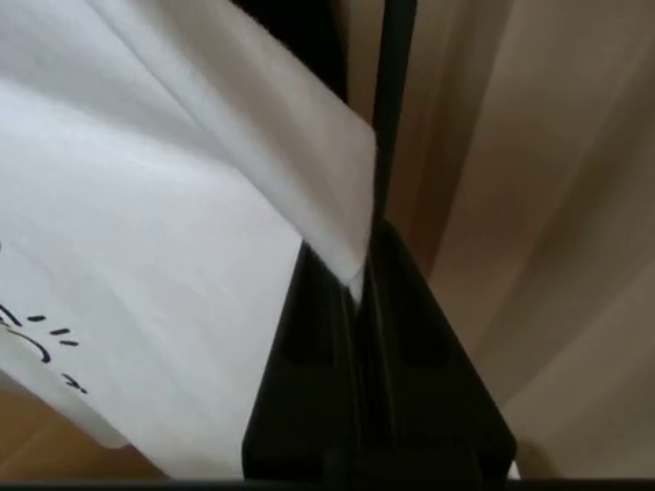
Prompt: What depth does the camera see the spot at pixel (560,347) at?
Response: about 719 mm

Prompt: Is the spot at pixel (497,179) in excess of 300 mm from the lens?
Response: yes

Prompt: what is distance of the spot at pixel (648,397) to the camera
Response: about 662 mm

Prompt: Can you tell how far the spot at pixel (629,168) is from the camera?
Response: about 483 mm

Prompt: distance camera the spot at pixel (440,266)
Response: about 799 mm

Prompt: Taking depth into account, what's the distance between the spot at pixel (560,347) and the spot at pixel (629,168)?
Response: about 348 mm

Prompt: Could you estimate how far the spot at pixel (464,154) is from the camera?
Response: about 616 mm

